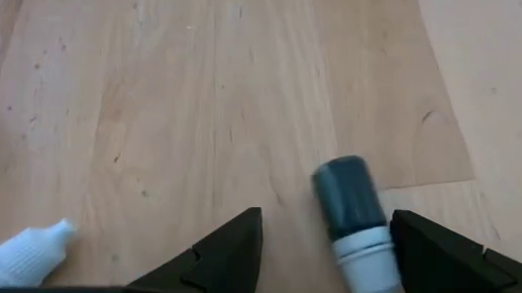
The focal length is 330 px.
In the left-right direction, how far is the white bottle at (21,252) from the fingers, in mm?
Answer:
Left by 92 millimeters
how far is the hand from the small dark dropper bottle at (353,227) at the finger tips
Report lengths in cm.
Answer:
1.5 centimeters
